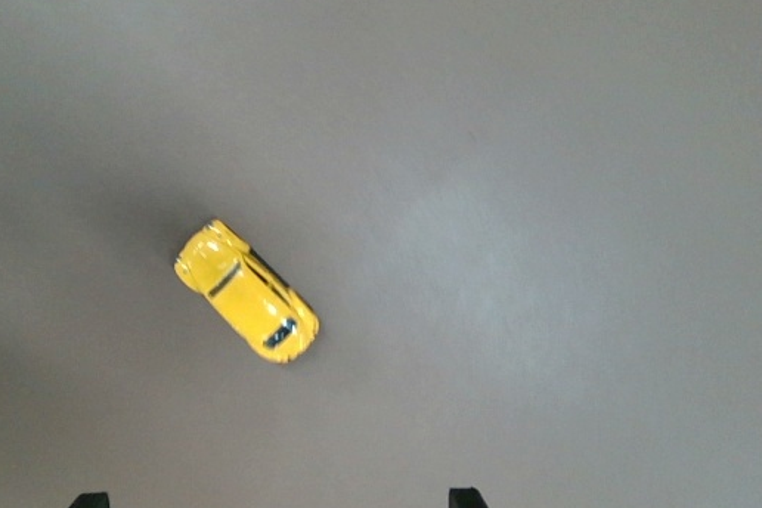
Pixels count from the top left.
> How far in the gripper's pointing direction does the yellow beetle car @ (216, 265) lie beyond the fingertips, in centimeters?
19.6 cm
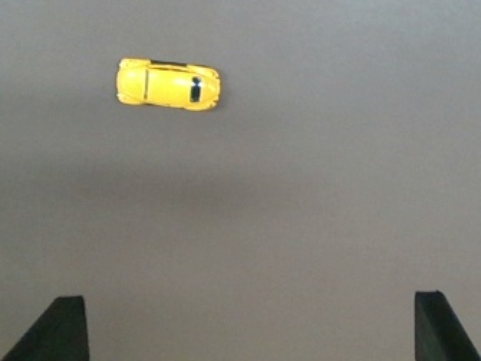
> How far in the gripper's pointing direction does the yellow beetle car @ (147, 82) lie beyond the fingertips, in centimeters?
39.4 cm
